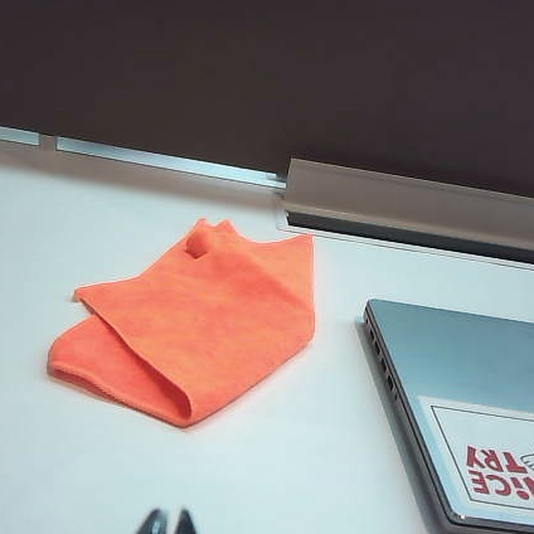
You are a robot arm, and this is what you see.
If the gripper swept sideways toward the closed silver-grey Dell laptop @ column 499, row 417, which of its sides, right or left, would the gripper reach first, as seen from the camera?
Left.

With a horizontal ruler's zero at the left edge of the photo, which has the smaller reading, the closed silver-grey Dell laptop @ column 499, row 417 or the orange rag @ column 192, row 325?
The orange rag.

